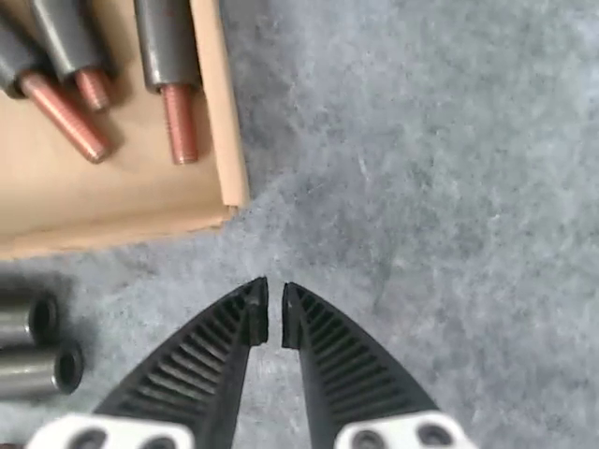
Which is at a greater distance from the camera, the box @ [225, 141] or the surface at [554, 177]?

The surface at [554, 177]

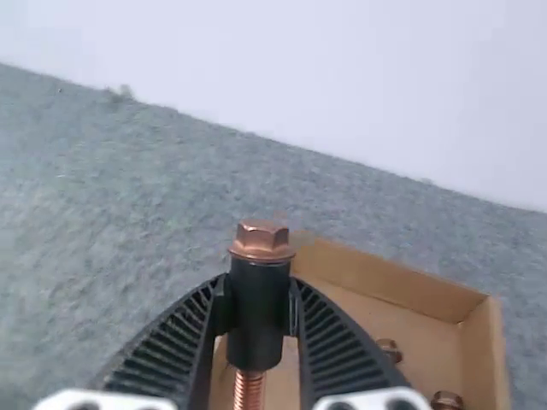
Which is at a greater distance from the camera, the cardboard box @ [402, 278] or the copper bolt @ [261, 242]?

The cardboard box

